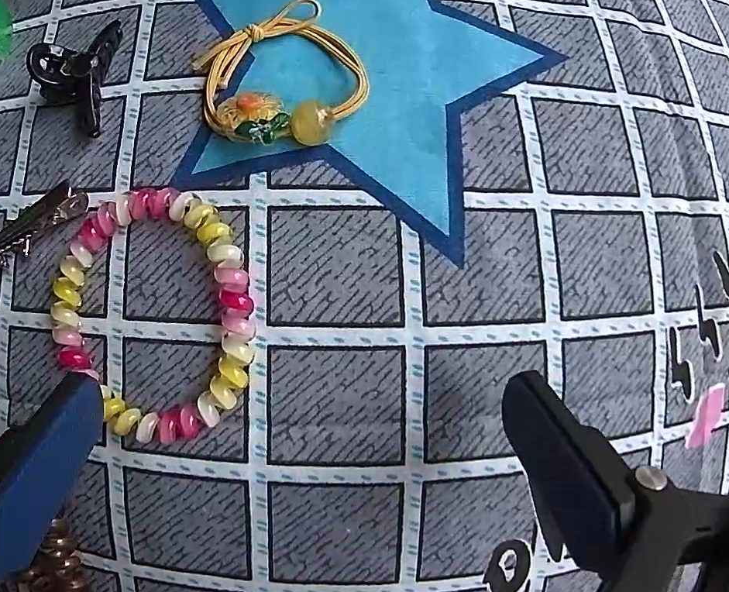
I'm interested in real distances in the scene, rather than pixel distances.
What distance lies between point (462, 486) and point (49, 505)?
10.6 cm

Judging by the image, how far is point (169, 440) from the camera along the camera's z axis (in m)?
0.121

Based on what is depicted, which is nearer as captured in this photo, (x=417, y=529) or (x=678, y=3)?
(x=417, y=529)

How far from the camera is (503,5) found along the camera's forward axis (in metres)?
0.145

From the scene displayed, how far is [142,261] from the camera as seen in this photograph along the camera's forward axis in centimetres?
12.7

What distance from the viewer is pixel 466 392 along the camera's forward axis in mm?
131

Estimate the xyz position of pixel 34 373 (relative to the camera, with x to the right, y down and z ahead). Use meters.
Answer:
(-0.100, 0.027, 0.121)

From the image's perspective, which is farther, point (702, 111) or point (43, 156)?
point (702, 111)

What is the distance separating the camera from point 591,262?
0.455ft

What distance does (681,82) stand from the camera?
150 millimetres

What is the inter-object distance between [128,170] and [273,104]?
0.163ft

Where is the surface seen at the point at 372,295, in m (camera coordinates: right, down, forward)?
(0.002, 0.000, 0.132)

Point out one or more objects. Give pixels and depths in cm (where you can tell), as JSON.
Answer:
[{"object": "silver clip", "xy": [15, 235], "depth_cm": 11.7}, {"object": "pink-and-yellow bead bracelet", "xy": [152, 313]}, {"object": "yellow cord tie", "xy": [283, 77]}, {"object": "brown coil tie", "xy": [58, 566]}]

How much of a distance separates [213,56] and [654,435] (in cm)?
19.2

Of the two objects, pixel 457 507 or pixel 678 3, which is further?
pixel 678 3

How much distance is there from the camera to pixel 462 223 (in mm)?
136

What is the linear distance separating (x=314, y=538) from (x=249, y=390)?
0.048 m

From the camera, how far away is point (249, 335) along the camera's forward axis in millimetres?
124
